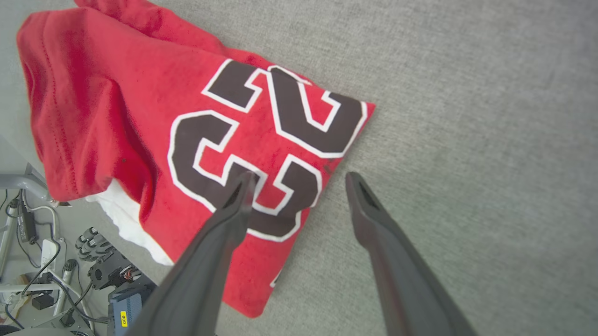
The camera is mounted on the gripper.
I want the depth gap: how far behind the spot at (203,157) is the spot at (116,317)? 34.3 centimetres
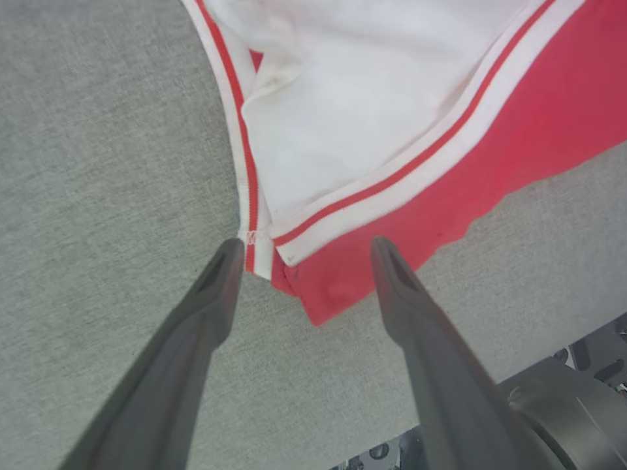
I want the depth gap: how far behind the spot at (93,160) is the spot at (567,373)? 24.2 centimetres
